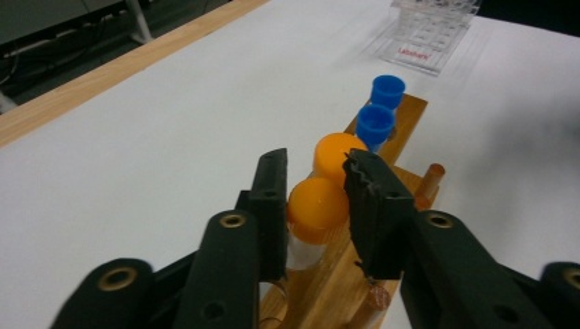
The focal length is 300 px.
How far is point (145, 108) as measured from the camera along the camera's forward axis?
33.6cm

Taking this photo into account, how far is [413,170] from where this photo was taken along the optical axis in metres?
0.27

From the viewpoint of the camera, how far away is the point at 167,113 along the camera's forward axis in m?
0.33

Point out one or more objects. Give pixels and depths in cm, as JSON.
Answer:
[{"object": "orange-capped tube", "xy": [316, 209], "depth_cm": 8.5}]

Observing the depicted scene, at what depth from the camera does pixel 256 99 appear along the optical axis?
343 millimetres

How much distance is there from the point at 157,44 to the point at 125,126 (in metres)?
0.22

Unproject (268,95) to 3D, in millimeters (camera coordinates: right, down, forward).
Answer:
(-25, -82, 348)

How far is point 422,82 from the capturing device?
361mm

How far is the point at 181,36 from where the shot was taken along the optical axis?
19.35 inches

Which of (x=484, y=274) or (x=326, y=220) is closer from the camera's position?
(x=484, y=274)

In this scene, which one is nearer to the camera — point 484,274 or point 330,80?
point 484,274

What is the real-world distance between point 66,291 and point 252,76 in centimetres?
28.5

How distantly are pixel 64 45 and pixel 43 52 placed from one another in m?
0.11

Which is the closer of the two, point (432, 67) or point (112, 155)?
point (112, 155)

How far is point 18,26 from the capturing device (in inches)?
50.23

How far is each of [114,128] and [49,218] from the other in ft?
0.36

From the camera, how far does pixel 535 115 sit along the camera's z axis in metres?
0.32

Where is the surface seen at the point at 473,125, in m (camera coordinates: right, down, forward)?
(0.192, -0.041, 0.309)
